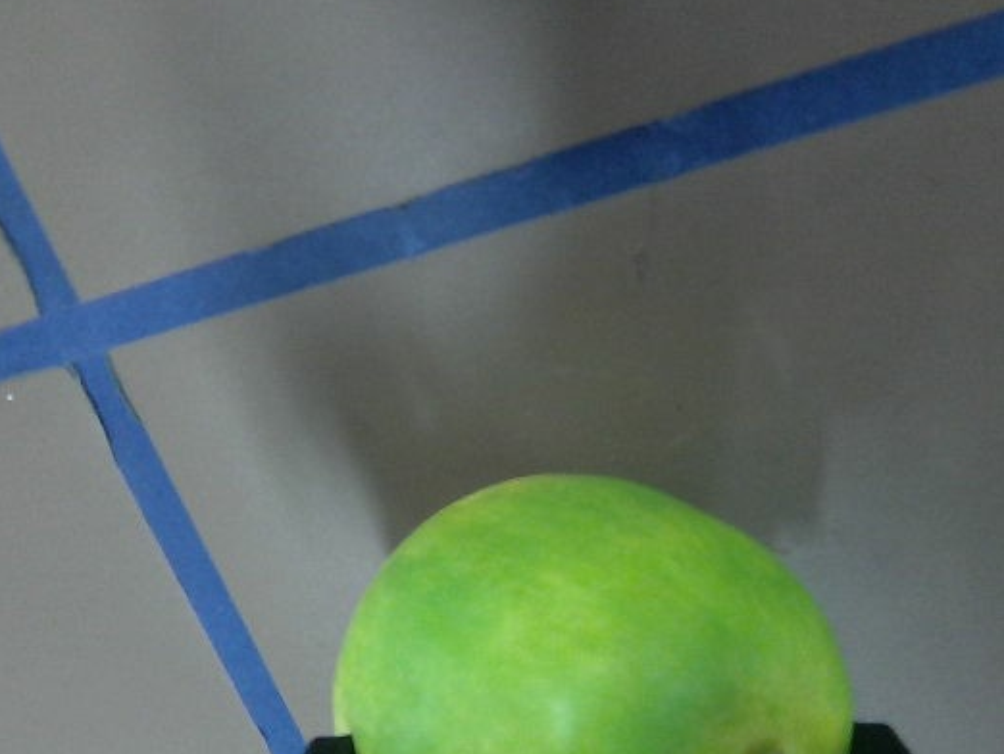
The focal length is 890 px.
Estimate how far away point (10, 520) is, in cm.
18.9
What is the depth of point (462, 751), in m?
0.12
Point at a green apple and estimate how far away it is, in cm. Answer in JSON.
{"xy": [593, 699], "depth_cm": 12.2}
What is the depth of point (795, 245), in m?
0.15
